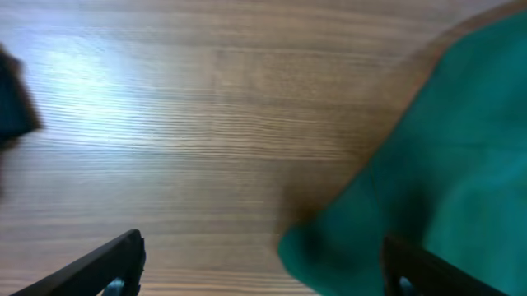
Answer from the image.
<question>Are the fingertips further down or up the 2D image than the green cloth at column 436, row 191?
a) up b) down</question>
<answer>b)</answer>
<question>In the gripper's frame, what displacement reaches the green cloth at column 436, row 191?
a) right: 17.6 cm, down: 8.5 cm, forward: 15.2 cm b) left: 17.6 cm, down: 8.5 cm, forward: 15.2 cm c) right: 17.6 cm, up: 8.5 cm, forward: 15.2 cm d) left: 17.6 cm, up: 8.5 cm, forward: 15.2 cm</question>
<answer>a)</answer>
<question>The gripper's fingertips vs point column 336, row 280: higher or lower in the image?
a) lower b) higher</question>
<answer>b)</answer>
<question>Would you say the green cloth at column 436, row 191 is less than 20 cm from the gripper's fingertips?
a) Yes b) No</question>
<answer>b)</answer>
